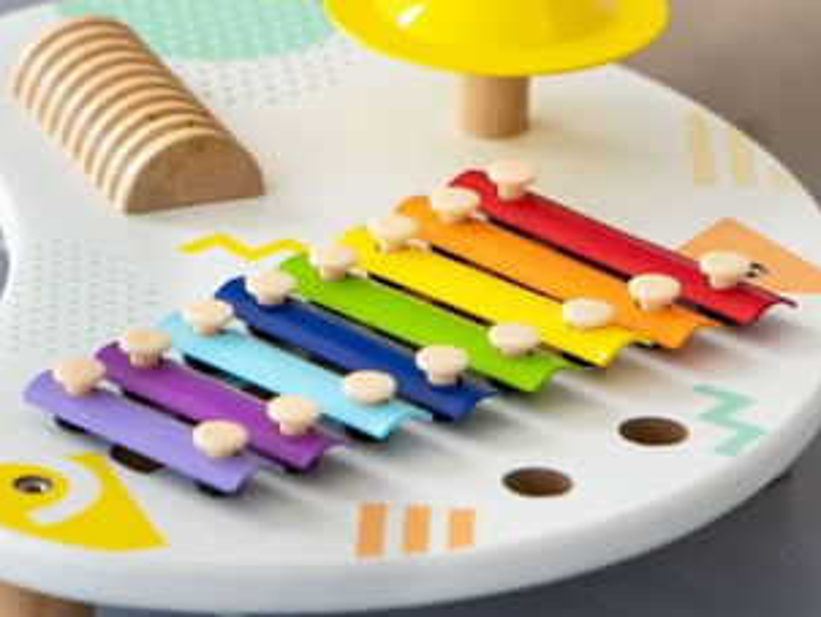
How much jaw opening does the ridged wooden block near (131, 120) require?
[1] 0.11 metres
[2] 0.06 metres
[3] 0.04 metres
[4] 0.08 metres
Answer: 3
